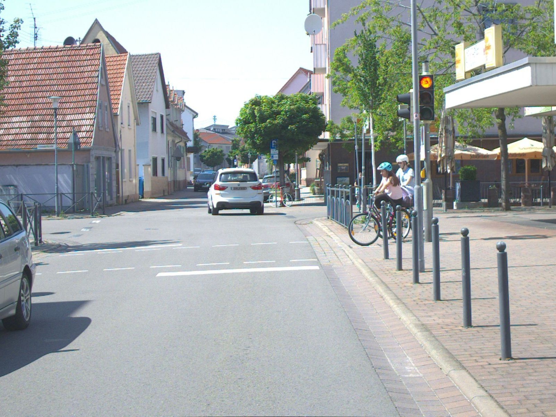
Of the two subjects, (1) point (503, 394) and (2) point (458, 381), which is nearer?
(1) point (503, 394)

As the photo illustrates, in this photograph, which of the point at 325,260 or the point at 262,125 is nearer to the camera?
the point at 325,260

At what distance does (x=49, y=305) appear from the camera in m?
14.4

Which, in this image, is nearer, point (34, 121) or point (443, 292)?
point (443, 292)

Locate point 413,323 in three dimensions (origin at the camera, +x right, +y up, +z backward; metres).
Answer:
(1.32, -1.11, -11.61)

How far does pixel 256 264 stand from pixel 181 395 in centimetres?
1060

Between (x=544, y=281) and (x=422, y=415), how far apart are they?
22.8 feet

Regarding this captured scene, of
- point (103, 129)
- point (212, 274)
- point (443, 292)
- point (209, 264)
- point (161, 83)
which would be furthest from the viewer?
point (161, 83)

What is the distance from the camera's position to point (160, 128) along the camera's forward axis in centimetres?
7264

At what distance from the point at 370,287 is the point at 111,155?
4139 cm

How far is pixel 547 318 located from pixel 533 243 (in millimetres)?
8682

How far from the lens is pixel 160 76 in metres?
73.8

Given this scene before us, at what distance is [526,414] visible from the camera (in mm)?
7340

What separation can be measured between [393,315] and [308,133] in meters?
40.0

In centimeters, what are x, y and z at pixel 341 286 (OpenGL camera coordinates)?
(81, -100, -1528)

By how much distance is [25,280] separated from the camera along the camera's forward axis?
1159 centimetres

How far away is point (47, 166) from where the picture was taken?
4889 cm

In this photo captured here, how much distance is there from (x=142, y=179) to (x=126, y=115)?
5.42m

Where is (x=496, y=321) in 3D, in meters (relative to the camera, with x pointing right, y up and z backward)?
(2.08, -1.07, -11.34)

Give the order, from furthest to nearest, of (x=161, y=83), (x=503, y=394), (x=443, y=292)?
(x=161, y=83)
(x=443, y=292)
(x=503, y=394)

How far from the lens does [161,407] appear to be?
307 inches

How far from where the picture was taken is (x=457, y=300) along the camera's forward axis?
42.6ft

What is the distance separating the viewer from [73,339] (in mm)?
11184
